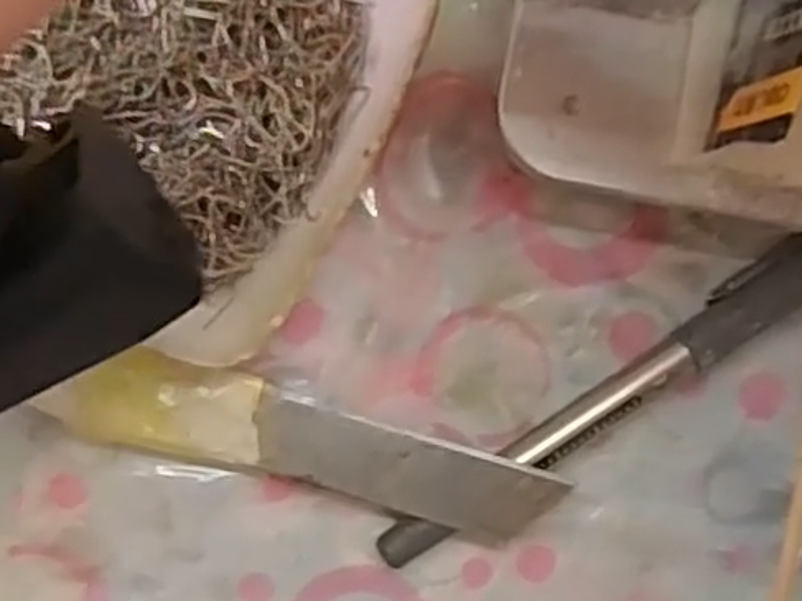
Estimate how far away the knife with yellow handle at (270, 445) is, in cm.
23.1
